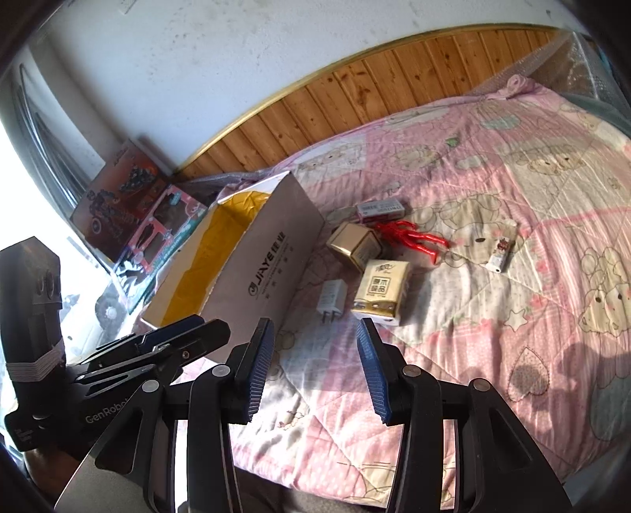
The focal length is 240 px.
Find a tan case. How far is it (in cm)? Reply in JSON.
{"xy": [352, 245], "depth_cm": 29.2}
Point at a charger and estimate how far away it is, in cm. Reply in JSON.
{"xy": [332, 299], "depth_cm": 30.2}
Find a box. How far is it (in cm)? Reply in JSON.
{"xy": [272, 268], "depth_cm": 33.9}
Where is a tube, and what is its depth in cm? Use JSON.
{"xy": [502, 248], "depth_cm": 21.7}
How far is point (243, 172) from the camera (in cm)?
85.5
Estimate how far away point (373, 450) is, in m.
0.171
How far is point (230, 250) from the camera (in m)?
0.537
